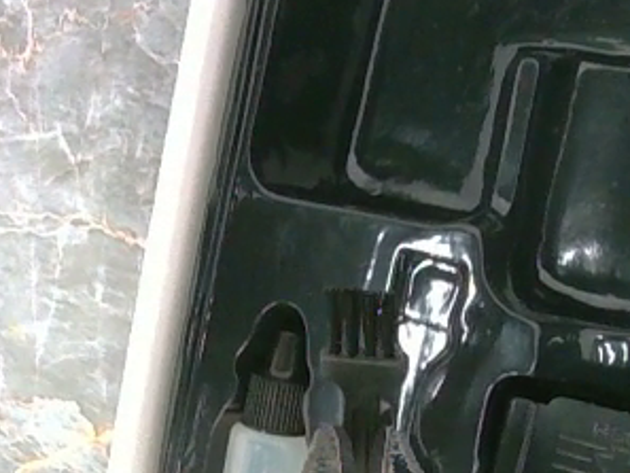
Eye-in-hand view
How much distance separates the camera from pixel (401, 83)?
216 mm
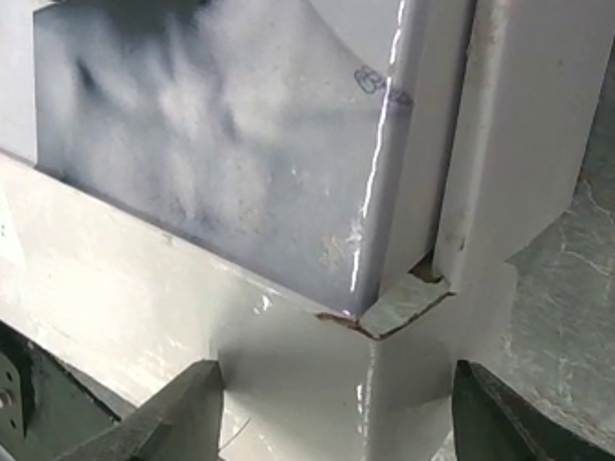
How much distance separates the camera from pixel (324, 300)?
120 mm
